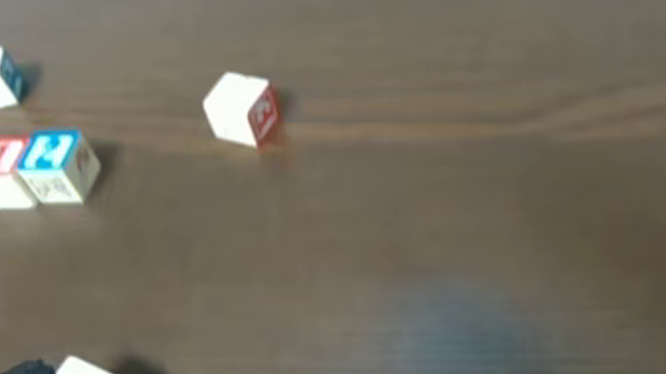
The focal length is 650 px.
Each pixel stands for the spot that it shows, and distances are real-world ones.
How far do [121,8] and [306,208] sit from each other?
0.889ft

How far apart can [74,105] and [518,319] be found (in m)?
0.33

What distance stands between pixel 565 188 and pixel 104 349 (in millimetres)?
247

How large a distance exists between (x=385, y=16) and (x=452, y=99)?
10.1 centimetres

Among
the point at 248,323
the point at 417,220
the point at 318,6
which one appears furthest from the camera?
the point at 318,6

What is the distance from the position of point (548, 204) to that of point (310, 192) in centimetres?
12.9

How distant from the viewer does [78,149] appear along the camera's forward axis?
375 mm

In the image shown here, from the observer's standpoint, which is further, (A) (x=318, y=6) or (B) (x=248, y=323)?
(A) (x=318, y=6)

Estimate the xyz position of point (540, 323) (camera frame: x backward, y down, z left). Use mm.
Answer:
(-289, 62, -95)

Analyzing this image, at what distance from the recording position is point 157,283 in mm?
338

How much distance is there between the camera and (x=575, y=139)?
0.36 meters

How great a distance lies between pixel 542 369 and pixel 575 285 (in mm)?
46

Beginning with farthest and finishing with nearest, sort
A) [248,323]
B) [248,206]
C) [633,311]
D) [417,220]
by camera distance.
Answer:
[248,206]
[417,220]
[248,323]
[633,311]

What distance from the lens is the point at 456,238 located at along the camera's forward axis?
0.33 m

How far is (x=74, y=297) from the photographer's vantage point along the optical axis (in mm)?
342

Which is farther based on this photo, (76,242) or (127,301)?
(76,242)

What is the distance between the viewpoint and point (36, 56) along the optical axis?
0.49 meters

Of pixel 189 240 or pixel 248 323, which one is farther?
pixel 189 240

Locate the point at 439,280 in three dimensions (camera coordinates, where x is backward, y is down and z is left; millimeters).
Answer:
(-313, 45, -52)

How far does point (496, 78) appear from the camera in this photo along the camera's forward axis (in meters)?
0.40

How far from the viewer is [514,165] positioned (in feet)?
1.15

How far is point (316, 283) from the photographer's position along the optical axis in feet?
1.06

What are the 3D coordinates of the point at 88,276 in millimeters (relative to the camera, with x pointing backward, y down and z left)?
(-349, 47, 129)
